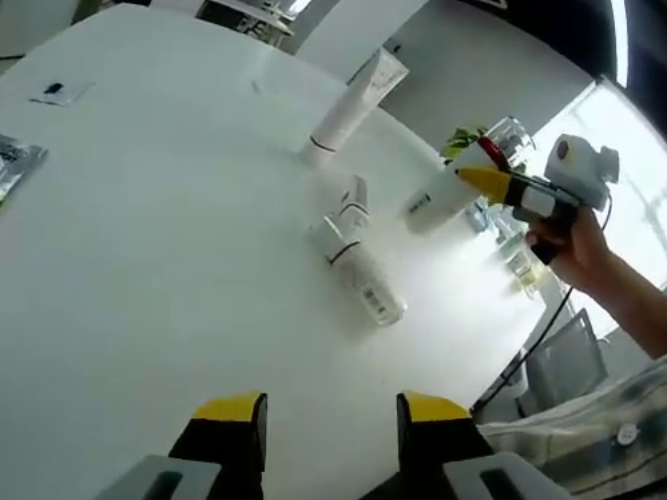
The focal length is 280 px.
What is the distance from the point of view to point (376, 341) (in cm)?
24.7

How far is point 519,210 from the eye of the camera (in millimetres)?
225

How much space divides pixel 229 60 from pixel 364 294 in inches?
21.66

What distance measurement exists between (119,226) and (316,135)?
266mm

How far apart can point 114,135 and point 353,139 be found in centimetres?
48.1

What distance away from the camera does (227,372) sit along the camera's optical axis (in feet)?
0.487

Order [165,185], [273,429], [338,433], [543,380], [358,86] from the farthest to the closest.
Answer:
[543,380] > [358,86] > [165,185] > [338,433] > [273,429]

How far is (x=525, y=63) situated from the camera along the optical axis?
5.999 ft

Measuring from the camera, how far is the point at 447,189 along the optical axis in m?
0.247

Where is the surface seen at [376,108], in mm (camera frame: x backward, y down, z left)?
(-1119, -618, -188)

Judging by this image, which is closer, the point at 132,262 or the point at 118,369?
the point at 118,369

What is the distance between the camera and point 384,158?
63.7 centimetres

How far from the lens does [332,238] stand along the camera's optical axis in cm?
26.9

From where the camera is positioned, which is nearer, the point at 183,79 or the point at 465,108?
the point at 183,79

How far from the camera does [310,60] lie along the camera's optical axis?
89.08 inches

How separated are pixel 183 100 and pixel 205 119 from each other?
0.048 m

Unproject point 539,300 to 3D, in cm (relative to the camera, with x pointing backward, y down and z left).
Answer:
(-122.8, 25.6, -112.8)

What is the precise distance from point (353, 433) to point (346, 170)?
0.376 m

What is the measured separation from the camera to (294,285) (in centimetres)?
22.7

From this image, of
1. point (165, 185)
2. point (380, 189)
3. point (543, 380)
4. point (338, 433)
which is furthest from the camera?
point (543, 380)

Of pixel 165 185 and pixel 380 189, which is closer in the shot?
pixel 165 185

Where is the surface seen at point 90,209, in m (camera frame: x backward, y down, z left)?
(-0.141, -0.032, 0.169)

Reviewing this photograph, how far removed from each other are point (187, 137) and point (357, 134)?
45.6cm
